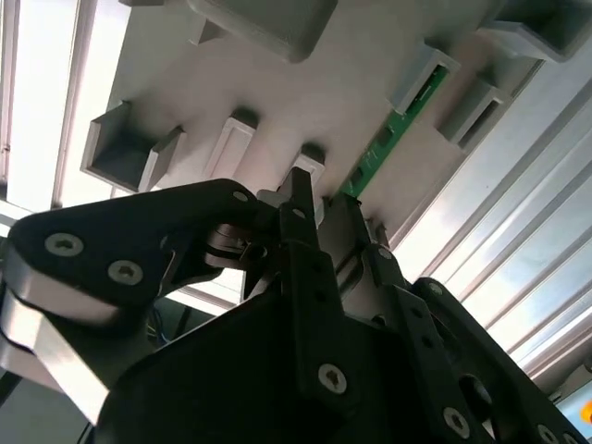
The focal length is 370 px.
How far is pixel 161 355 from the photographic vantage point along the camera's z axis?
64mm

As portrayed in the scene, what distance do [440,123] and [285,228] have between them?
15.5 cm

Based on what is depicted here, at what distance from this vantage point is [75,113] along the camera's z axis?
23.5cm

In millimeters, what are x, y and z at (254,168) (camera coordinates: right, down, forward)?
(-26, -33, 240)

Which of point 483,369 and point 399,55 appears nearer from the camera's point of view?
point 483,369

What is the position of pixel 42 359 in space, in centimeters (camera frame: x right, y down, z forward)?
(-5.1, 2.8, 7.3)

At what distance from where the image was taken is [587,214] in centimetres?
25.3

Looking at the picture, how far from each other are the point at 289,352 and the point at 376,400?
21mm

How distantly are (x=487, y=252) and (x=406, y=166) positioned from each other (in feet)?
0.336

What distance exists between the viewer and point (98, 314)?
0.067 m

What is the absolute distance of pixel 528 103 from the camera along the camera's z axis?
0.217 meters

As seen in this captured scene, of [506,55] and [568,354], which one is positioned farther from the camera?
[568,354]

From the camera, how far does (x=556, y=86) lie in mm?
211

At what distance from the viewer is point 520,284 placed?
0.949 feet

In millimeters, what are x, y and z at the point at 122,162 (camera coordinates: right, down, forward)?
(-104, -35, 221)

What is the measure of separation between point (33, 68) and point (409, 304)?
25.4cm

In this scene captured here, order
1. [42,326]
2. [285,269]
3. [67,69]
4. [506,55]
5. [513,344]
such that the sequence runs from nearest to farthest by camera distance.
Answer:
[42,326] < [285,269] < [506,55] < [67,69] < [513,344]

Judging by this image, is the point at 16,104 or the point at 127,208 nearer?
the point at 127,208

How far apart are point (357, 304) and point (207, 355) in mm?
59

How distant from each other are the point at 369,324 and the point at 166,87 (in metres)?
0.187

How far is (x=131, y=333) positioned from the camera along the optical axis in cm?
7.2

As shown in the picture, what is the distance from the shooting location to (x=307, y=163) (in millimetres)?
226

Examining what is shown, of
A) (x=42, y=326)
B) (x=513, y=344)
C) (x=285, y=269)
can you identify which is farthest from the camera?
(x=513, y=344)
